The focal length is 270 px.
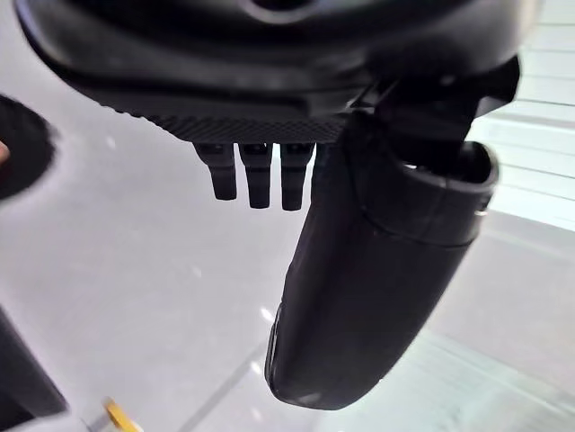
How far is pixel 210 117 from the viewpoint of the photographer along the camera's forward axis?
60 millimetres

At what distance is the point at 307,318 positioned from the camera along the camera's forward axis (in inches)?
2.75

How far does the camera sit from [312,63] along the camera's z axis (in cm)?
4.6

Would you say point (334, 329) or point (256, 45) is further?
point (334, 329)

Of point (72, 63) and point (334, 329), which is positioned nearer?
point (72, 63)

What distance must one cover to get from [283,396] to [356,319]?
45mm

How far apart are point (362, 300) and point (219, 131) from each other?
5.9 cm

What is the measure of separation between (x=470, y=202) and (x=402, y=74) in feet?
0.085

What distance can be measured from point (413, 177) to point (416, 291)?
27 millimetres

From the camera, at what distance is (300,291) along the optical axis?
0.070 m

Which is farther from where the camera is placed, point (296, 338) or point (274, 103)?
point (296, 338)

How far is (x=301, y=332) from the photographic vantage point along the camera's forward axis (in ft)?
0.239

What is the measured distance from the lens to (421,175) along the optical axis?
48 millimetres

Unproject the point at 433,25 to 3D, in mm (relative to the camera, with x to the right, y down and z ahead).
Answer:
(20, -31, 42)

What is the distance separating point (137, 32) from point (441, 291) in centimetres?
7.4

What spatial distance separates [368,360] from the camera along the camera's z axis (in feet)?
0.243

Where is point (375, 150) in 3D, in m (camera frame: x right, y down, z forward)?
(0.014, -0.014, 0.051)

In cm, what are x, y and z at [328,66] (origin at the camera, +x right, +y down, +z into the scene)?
(0.5, -2.7, 4.7)

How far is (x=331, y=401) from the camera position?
0.292 feet

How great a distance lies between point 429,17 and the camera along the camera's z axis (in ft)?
0.142
